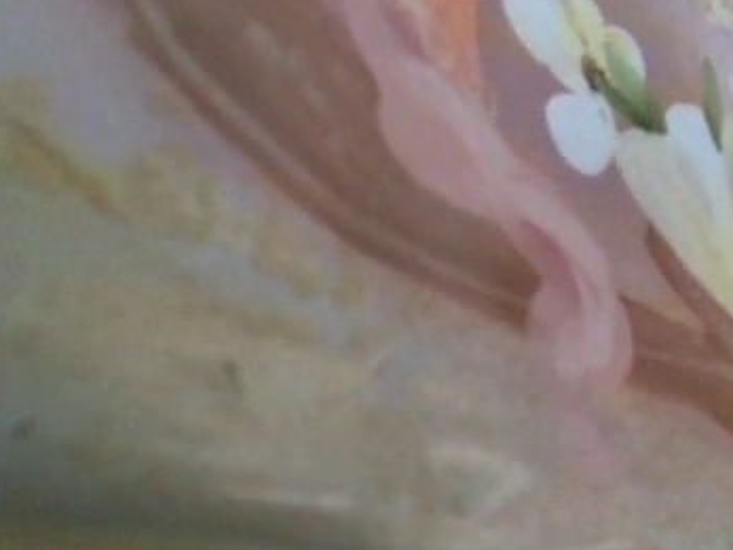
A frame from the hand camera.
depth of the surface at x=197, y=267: 0.050 m
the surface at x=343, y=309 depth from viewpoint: 0.053 m
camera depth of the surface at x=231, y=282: 0.051 m
